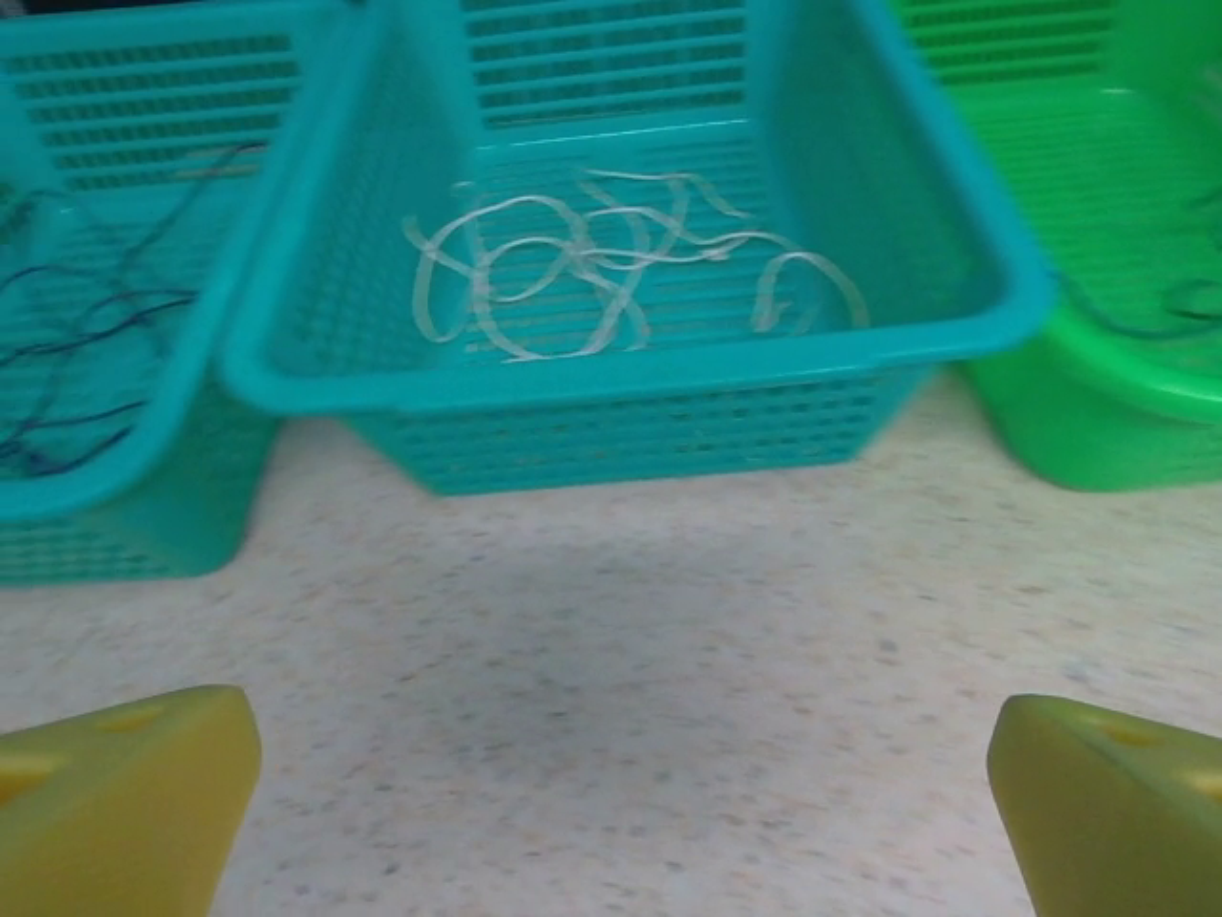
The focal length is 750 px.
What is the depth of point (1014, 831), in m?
0.089
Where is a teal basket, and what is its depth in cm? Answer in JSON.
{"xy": [799, 106], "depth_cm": 42.3}
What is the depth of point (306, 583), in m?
0.302
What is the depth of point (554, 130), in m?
0.483
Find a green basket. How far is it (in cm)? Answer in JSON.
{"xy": [1093, 96], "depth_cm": 47.6}
